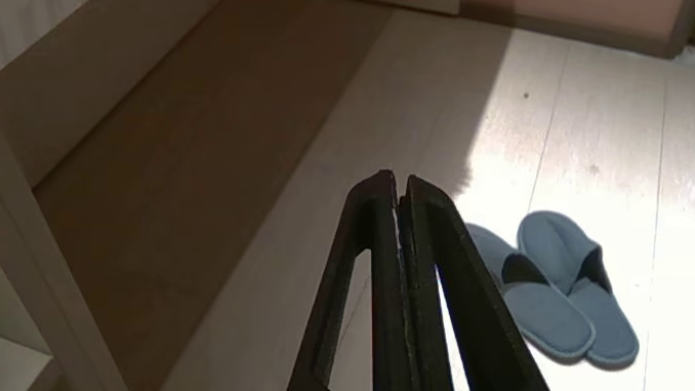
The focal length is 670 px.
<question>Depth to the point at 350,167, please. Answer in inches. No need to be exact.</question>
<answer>~45 in</answer>
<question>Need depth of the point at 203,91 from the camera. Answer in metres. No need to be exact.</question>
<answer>~1.30 m</answer>
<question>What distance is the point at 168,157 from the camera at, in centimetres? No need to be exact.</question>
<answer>~117 cm</answer>
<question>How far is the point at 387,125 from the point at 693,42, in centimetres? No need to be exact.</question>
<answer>~71 cm</answer>
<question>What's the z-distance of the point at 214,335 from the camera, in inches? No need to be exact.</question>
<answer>~36 in</answer>
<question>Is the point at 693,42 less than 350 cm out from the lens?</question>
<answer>Yes</answer>
